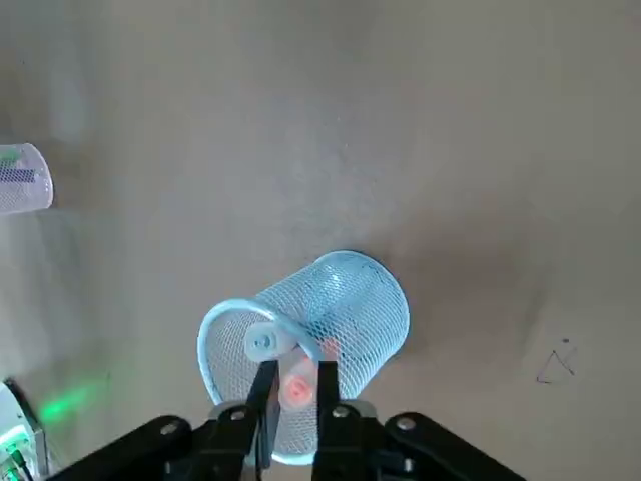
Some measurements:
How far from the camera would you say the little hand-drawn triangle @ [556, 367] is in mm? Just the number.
204
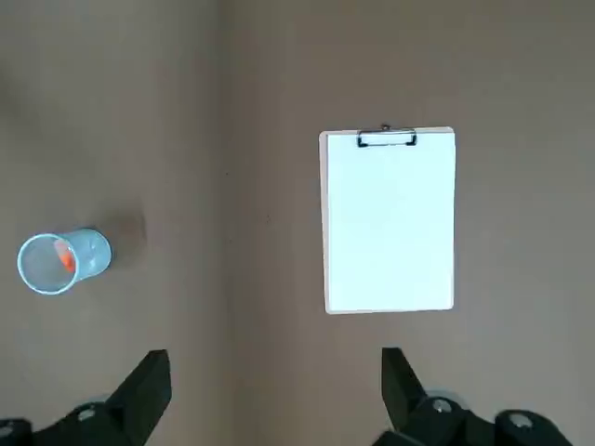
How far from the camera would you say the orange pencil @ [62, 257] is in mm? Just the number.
576
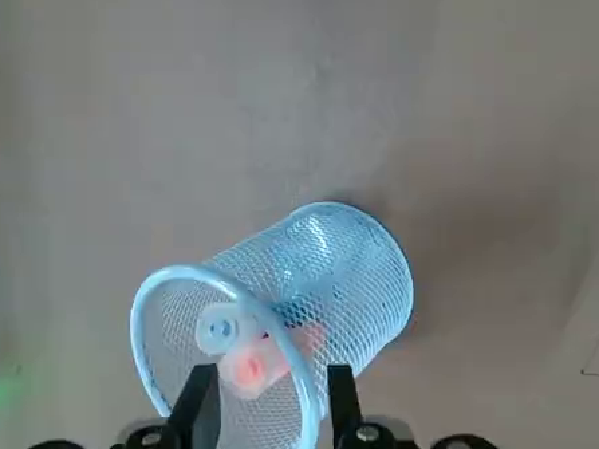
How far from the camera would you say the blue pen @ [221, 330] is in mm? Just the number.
170
